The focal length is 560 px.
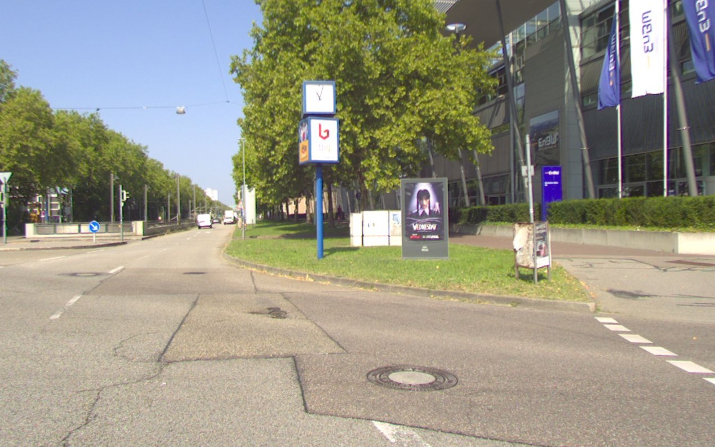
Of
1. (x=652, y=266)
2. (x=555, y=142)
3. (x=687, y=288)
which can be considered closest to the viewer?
(x=687, y=288)

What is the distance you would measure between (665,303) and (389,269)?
20.8 feet

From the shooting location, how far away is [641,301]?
10088 millimetres

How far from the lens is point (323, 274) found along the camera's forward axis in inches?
541

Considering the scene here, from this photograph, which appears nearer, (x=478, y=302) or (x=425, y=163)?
(x=478, y=302)

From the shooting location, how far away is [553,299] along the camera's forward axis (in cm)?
986

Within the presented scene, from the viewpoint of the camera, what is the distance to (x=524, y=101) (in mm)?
51280

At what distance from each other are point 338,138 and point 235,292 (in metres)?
7.23

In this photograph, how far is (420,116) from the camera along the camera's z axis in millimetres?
27127

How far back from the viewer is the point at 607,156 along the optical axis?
42.9 m

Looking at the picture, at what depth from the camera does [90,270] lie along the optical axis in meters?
15.5

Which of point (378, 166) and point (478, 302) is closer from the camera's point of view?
point (478, 302)

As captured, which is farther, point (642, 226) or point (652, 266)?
point (642, 226)

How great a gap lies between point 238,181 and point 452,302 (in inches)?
1867

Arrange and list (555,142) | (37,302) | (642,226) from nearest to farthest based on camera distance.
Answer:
(37,302) → (642,226) → (555,142)

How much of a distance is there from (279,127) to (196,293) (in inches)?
651

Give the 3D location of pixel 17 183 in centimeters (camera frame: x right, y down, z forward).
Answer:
(-4081, -466, 6522)

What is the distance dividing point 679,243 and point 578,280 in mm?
8724

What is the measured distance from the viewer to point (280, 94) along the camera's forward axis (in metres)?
27.7

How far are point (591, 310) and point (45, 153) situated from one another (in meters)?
55.4

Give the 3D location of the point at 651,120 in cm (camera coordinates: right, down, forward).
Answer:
(1949, -667, 3840)

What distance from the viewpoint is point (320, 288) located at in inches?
486

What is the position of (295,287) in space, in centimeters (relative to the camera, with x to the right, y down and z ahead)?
(-139, 137, 1247)
